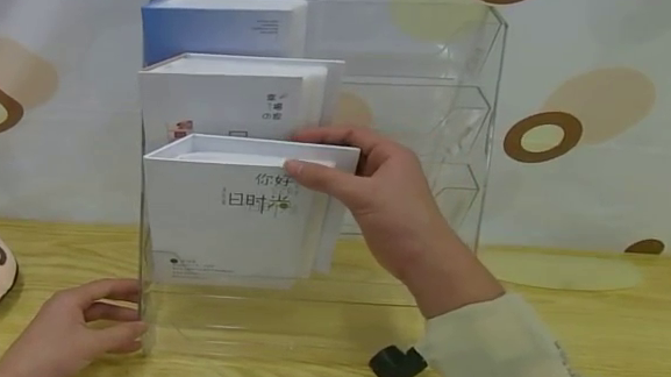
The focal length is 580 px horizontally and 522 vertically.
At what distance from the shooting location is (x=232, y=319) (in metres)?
0.61

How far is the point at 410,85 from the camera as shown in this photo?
23.53 inches

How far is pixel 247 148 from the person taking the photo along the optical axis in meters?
0.47

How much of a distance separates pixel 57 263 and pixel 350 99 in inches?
15.76

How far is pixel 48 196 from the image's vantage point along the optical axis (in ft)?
2.23

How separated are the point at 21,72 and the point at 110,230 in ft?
0.83

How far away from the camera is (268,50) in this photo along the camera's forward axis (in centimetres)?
47.2

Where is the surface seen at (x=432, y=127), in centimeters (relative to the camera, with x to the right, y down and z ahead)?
(9.6, -6.9, 62.7)

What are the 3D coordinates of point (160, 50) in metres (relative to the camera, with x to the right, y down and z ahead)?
(-0.144, -0.128, 0.464)

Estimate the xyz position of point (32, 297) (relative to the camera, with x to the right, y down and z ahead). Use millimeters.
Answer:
(-343, 139, 603)

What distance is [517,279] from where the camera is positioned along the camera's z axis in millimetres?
733

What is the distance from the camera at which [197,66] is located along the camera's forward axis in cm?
45.2

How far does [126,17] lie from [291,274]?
1.039 feet

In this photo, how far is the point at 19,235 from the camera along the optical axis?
0.67 meters

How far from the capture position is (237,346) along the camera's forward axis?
0.60 m
